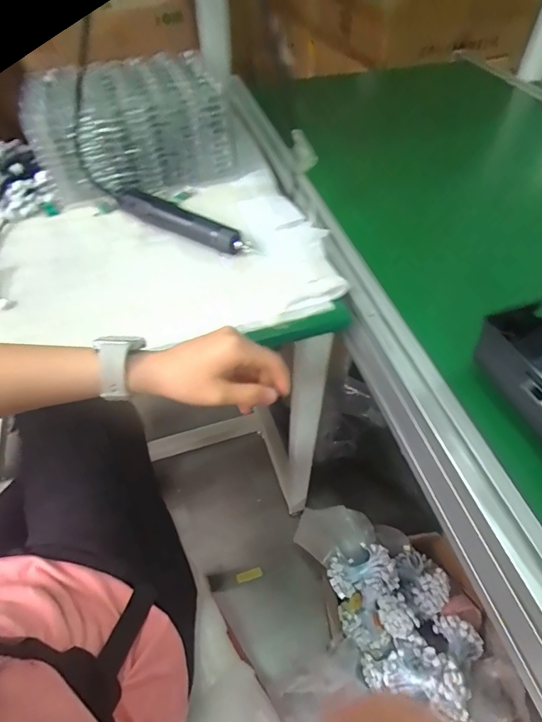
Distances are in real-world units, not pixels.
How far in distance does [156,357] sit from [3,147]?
71.3 cm

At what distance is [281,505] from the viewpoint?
1112 millimetres

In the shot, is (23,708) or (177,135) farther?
(177,135)

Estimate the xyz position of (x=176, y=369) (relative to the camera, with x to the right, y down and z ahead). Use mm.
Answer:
(-83, 8, 365)

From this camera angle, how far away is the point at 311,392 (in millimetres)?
685

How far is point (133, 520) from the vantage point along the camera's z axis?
558 mm

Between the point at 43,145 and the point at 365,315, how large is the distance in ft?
1.844

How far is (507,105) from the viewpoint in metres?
1.054

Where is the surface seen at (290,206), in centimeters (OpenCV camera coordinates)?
(2.8, -21.8, 58.6)

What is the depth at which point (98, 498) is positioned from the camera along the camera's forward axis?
0.545 metres

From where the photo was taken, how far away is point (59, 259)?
617 millimetres

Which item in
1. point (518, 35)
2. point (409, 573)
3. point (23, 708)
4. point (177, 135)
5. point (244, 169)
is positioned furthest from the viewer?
point (518, 35)

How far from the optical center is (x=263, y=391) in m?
0.383

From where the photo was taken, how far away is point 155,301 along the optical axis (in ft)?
2.082

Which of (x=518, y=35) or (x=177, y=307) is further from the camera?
(x=518, y=35)

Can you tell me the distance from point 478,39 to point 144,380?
5.437 feet

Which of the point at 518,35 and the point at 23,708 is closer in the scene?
the point at 23,708

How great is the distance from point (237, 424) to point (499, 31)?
4.972 feet

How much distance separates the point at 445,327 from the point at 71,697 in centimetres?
75.9

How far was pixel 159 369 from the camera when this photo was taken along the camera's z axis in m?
0.365

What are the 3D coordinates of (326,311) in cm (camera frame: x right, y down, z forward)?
(6.6, -5.8, 49.3)

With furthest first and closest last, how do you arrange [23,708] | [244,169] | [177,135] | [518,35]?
[518,35]
[244,169]
[177,135]
[23,708]

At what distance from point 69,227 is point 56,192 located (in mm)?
73
